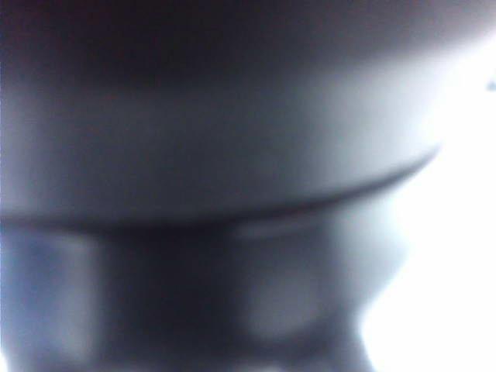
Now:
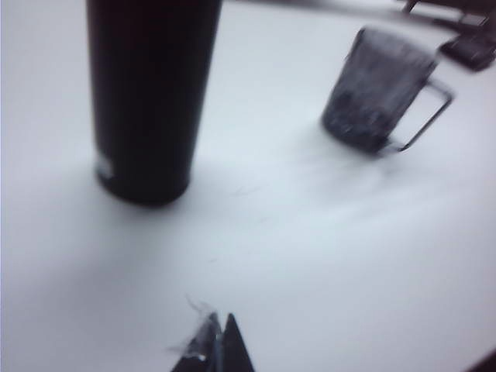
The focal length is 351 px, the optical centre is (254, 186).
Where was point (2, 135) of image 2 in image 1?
out of view
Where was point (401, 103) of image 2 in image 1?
out of view
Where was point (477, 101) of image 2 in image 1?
out of view
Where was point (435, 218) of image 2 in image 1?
out of view
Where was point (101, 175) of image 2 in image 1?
out of view
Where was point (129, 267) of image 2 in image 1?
out of view
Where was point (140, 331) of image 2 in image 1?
out of view
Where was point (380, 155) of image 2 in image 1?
out of view
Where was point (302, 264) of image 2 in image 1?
out of view
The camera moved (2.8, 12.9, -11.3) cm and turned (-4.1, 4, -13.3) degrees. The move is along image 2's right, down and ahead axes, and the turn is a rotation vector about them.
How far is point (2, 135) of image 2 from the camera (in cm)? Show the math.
Same point in image 1: out of view, so can't triangulate
Estimated depth: about 24.3 cm
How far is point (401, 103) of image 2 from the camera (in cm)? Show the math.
Same point in image 1: out of view, so can't triangulate
Estimated depth: about 31.2 cm
